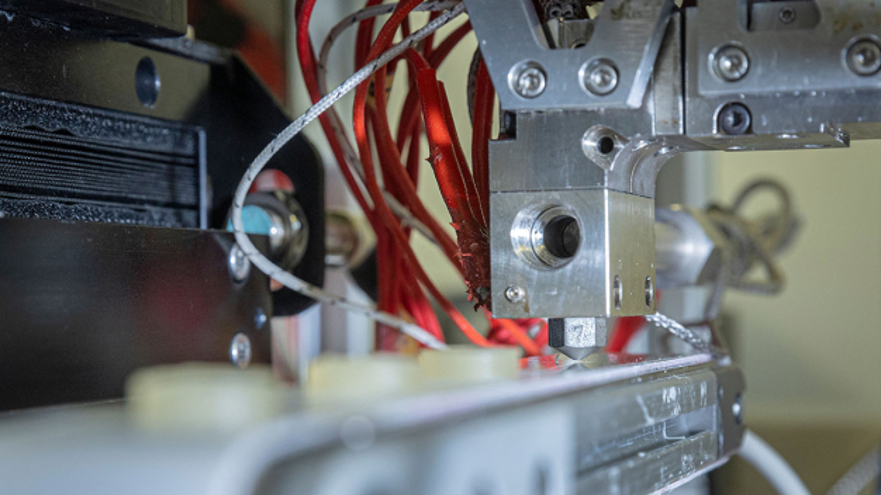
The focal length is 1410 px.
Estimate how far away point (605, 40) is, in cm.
20.4
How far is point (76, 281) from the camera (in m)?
0.215
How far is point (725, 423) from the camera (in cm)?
23.3
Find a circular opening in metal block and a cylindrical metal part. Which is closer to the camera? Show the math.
Circular opening in metal block: pixel (546, 236), depth ≈ 20.9 cm
Cylindrical metal part: pixel (686, 248), depth ≈ 30.3 cm
Compare the depths: 20.9 < 30.3
Answer: circular opening in metal block
